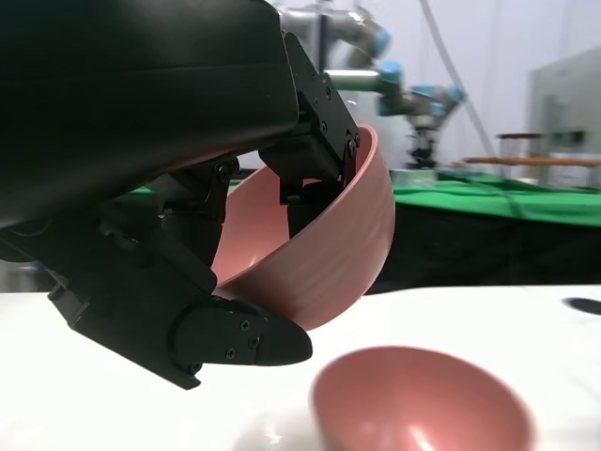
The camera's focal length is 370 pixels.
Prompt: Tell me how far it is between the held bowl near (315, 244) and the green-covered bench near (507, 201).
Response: 928 millimetres

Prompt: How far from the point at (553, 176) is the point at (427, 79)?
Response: 863 millimetres

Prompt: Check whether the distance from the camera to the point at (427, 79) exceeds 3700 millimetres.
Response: no

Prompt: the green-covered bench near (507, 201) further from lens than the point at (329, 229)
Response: yes

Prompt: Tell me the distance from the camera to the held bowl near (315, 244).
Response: 122 millimetres

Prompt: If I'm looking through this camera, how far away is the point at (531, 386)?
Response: 312 millimetres

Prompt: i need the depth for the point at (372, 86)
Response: 1221 millimetres

